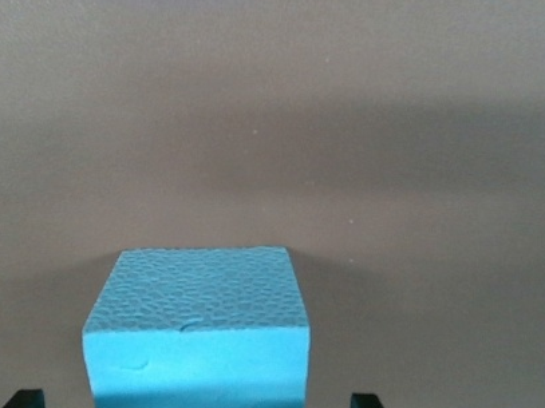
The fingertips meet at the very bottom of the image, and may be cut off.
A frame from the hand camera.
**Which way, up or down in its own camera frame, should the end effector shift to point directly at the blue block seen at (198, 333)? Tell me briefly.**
Up in the wrist-cam view.

